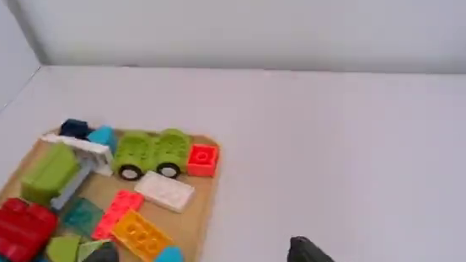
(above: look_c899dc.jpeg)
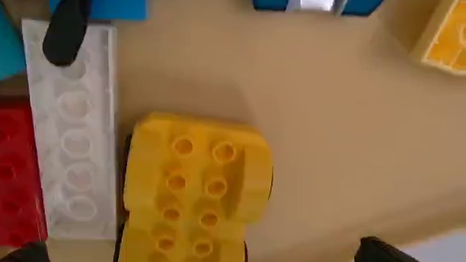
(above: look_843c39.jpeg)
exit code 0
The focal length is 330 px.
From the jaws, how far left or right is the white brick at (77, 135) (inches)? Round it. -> In the left-right direction, the white brick at (77, 135) is displaced from the claw by 2 inches left.
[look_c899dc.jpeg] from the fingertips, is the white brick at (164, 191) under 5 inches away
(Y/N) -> N
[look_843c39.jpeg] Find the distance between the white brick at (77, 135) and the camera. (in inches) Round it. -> The white brick at (77, 135) is at a depth of 5 inches.
